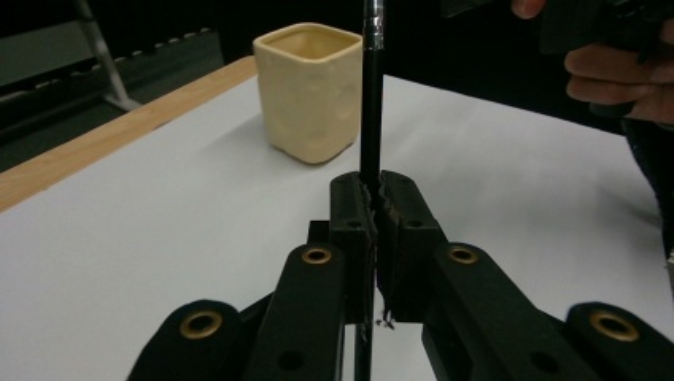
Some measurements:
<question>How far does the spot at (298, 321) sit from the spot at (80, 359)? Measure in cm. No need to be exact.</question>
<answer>It comes to 23 centimeters.</answer>
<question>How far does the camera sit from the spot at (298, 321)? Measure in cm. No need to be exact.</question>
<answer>That's 5 centimeters.</answer>
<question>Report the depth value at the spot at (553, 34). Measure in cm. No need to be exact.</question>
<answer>15 centimeters or so.</answer>
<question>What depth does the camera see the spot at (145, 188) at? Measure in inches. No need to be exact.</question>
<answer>13 inches, roughly.</answer>
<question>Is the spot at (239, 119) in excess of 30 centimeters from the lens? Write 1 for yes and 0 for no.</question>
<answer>1</answer>
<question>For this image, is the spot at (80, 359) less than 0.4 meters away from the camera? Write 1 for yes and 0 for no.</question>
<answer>1</answer>
